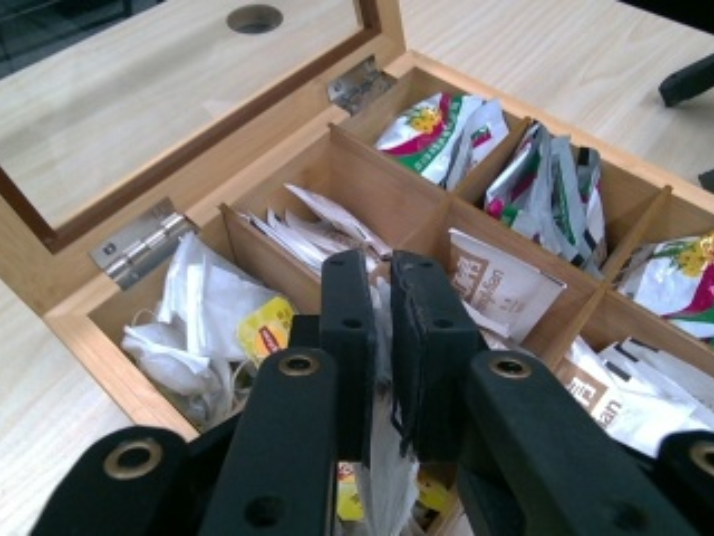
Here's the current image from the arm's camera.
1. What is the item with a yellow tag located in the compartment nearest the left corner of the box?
It is a tea bag with a yellow tag.
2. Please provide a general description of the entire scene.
A black gripper reaches over an open wooden box that rests on a light wood-grain surface. The box is divided into compartments holding white tea bags, paper packets and shiny, colorful sachets. Its hinged lid is open and has a transparent panel.
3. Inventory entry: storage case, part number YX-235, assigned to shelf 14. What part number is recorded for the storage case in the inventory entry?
The recorded part number is YX-235.
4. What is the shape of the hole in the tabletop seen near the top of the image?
The hole appears round.
5. Which is farther from the spot the photo was taken from, pixel (253, 130) or the white tea bag at (380, 470)?
Pixel (253, 130).
